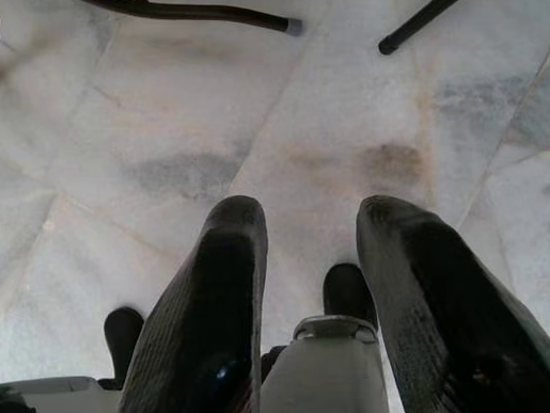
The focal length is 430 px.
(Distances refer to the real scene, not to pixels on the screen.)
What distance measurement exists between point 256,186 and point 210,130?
120 mm

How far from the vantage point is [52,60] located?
30.08 inches

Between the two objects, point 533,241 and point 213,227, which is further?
point 533,241

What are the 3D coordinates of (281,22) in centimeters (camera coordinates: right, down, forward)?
(1.0, -28.0, 64.5)

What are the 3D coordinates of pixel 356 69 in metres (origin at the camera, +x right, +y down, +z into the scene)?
(0.125, -0.211, 0.659)

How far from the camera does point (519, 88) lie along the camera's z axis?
62.4cm

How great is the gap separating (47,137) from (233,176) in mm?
354

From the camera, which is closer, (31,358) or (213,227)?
(213,227)

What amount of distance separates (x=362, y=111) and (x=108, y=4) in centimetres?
38.7

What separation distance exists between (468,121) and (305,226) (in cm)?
28.3

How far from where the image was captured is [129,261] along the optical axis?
2.278 feet

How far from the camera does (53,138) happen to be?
2.440 feet

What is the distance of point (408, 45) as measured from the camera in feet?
2.128

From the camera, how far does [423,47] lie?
64.5cm

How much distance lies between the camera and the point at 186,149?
0.695m

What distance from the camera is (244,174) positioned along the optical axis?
26.58 inches

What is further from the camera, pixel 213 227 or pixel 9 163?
pixel 9 163

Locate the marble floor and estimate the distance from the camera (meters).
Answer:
(241,126), 0.683 meters
